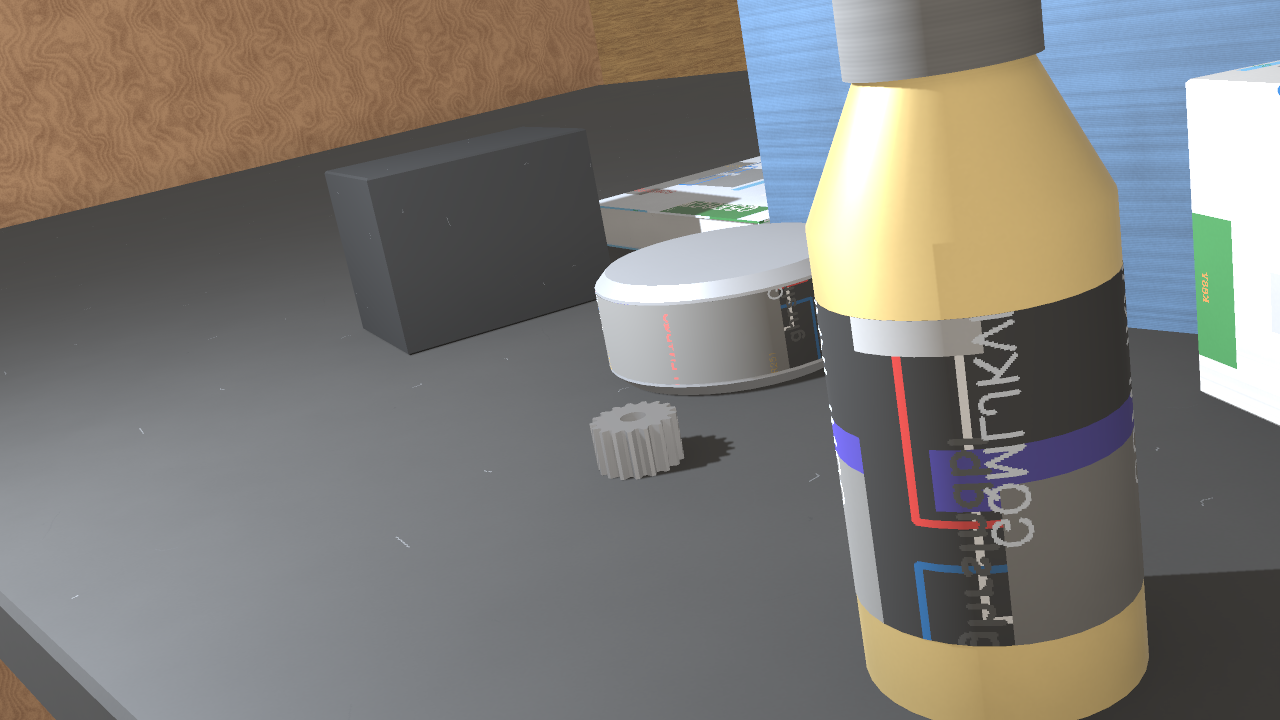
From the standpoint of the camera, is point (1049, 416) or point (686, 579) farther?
point (686, 579)

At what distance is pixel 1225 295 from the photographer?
0.290m

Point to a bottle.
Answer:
(978, 369)

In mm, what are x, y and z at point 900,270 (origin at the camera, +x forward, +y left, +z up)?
(176, -37, 13)

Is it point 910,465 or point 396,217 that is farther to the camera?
point 396,217

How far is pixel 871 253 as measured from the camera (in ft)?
0.585

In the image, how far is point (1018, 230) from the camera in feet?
0.560

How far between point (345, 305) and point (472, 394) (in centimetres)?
20.5

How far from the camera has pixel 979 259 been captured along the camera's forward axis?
17.2 cm

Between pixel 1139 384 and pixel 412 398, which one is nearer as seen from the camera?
pixel 1139 384

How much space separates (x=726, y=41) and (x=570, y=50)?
3.473 m

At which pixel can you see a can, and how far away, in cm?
(712, 311), 36.3 cm

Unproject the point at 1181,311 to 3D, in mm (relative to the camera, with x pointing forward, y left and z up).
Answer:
(353, -154, 14)

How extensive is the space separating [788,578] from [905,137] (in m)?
0.110

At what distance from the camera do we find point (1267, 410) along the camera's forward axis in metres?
0.285

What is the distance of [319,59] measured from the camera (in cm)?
152.2

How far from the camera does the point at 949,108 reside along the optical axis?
0.571 feet

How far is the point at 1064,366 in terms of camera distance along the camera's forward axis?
17.8 cm

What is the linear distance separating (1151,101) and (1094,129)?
19 millimetres
